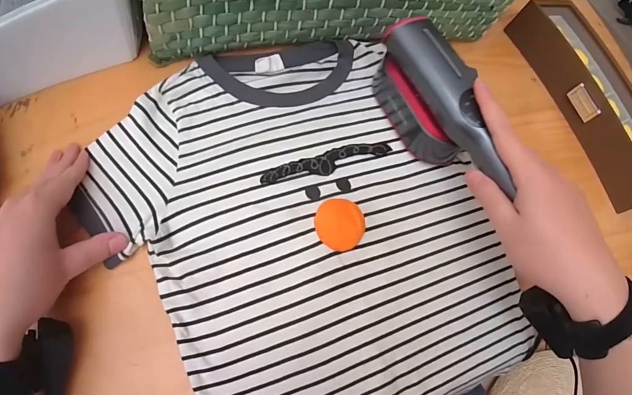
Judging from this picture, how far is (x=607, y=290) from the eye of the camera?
0.194 metres

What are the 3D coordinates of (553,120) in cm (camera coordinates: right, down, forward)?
(30.4, -11.2, 42.5)

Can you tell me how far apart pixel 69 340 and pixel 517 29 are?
0.614m

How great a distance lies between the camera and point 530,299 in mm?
257

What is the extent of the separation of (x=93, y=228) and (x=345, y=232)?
21.5 cm

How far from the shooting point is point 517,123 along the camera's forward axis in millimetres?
421

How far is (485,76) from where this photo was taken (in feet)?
1.442

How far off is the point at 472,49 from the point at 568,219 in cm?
31.7

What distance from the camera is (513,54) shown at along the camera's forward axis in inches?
17.86

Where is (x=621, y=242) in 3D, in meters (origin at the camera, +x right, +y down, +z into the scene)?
(0.399, 0.047, 0.383)

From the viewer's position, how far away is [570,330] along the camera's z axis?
0.718ft

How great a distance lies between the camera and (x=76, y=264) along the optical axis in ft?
0.795

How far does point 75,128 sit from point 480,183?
0.367 m

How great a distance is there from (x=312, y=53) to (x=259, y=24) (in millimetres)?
68

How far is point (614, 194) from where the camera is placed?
0.392 m

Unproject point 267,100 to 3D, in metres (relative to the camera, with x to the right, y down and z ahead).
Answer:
(-0.047, -0.091, 0.350)

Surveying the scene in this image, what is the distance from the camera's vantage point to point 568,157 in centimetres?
40.4
